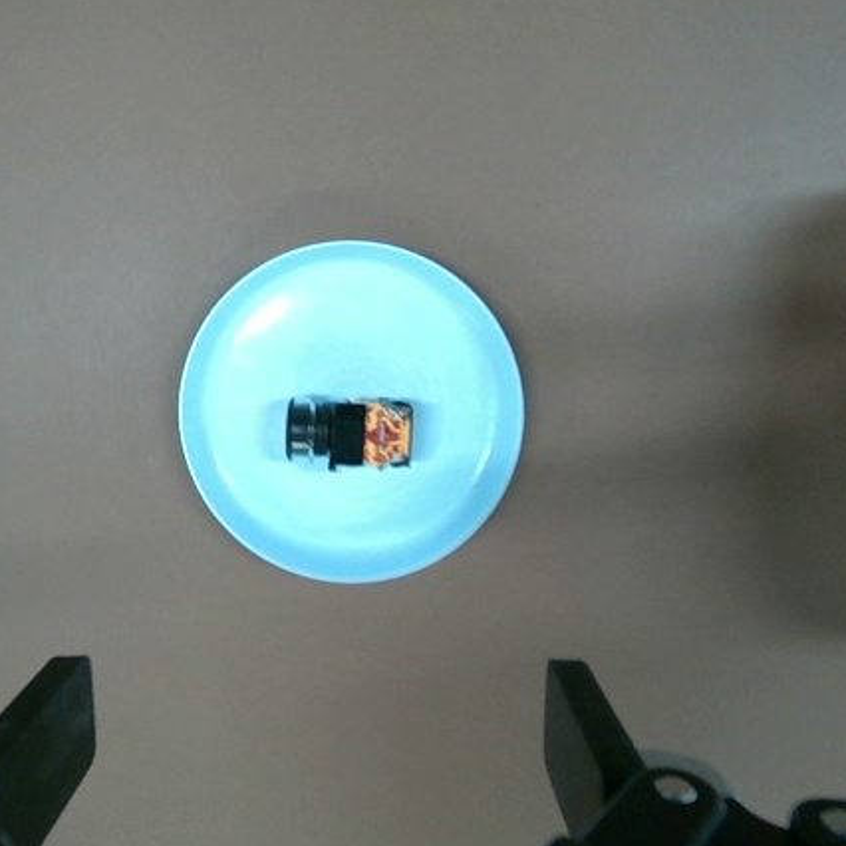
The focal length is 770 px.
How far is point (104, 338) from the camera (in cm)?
43.1
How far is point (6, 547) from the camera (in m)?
0.45
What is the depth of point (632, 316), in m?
0.42
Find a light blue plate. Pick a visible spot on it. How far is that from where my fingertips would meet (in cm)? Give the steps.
Where the fingertips would meet: at (319, 702), depth ≈ 16.4 cm
Light blue plate: at (342, 318), depth ≈ 42.0 cm
Ahead = object depth - fingertip depth = 42.0 - 16.4 = 25.6 cm
Right of the fingertips ≈ -0.3 cm
Down from the fingertips ≈ -11.3 cm
Total distance = sqrt(ahead^2 + right^2 + down^2) = sqrt(25.6^2 + (-0.3)^2 + (-11.3)^2) = 28.0 cm
